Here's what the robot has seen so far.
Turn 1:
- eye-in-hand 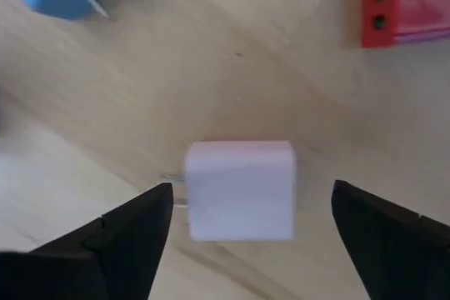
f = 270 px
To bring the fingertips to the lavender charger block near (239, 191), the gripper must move 7 millimeters left, 3 millimeters up and 3 millimeters back.
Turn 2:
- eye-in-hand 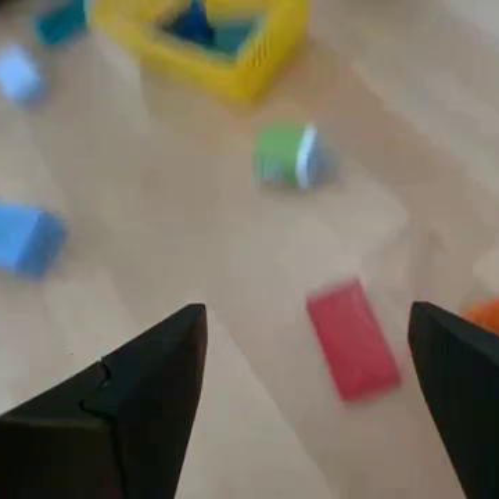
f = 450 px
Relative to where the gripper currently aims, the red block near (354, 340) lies 35 millimeters right and 80 millimeters down.
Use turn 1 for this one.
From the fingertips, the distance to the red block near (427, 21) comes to 84 millimeters.
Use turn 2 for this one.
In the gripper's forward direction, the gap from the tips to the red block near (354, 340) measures 121 millimeters.
